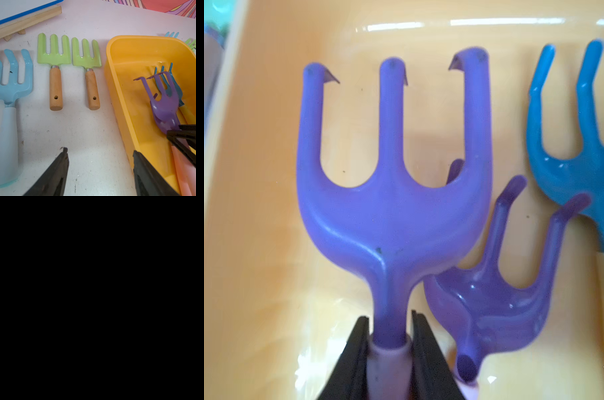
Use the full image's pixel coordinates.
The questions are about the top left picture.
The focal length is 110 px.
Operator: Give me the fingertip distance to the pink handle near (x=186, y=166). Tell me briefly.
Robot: 7.8 inches away.
